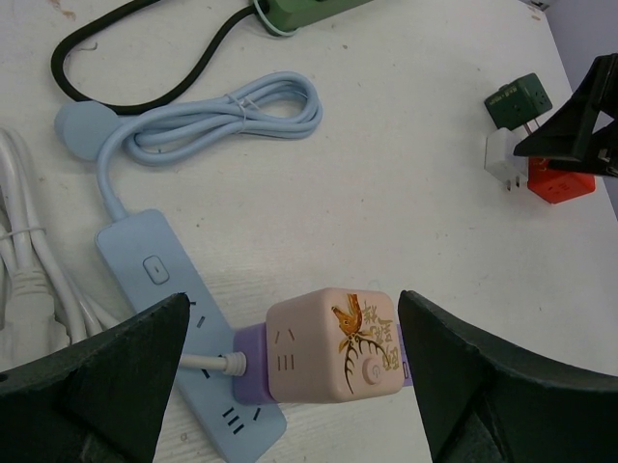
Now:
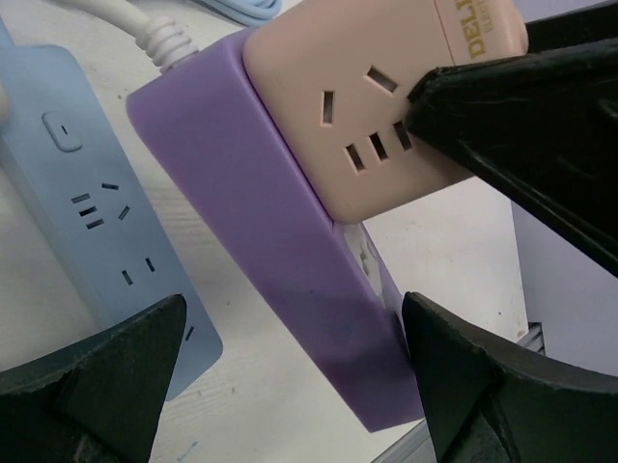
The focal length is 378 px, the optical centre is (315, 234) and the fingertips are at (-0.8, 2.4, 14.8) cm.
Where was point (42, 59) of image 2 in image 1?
[143, 221]
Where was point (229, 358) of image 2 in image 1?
[298, 430]
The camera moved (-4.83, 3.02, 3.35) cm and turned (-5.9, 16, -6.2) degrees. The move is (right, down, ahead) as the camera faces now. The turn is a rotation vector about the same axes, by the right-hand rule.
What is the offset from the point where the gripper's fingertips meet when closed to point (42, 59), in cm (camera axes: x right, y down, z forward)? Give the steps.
Same point in image 1: (143, 221)
Lens distortion: small
Without the rotation = (143, 221) rotated by (5.9, -16, 6.2) degrees = (-5, 146)
Parallax in y = 146 - 59 = 87 px
Pixels from centre = 146 - 234 = -88 px
Depth = (focal length · move down - pixels from centre · move ahead) / parallax = (378 · 3.02 - (-88) · 3.35) / 87 = (1141.56 - (-294.8)) / 87 = 1436.36 / 87 = 16.5 cm
Right of the camera ≈ -12.0 cm
Down from the camera ≈ -7.8 cm
From the fingertips = (right, down, depth) - fingertips = (-12.0, -7.8, 16.5) - (-0.8, 2.4, 14.8) = (-11.2, -10.2, 1.7) cm
Between the fingers? no
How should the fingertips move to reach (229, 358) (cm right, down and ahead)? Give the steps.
Same point in image 1: (298, 430)
Lens distortion: small
Without the rotation = (298, 430) rotated by (5.9, -16, 6.2) degrees = (172, 384)
Parallax in x = 172 - 229 = -57 px
Pixels from centre = 172 - 315 = -143 px
Depth = (focal length · move right - pixels from centre · move ahead) / parallax = (378 · (-4.83) - (-143) · 3.35) / (-57) = (-1825.74 - (-479.05)) / (-57) = -1346.69 / (-57) = 23.6 cm
Right of the camera = (x - centre x) · depth / focal length = (229 - 315) · 23.6 / 378 = -5.4 cm
Down from the camera = (y - centre y) · depth / focal length = (358 - 234) · 23.6 / 378 = 7.7 cm
From the fingertips = (right, down, depth) - fingertips = (-5.4, 7.7, 23.6) - (-0.8, 2.4, 14.8) = (-4.6, 5.3, 8.8) cm
Between the fingers? no
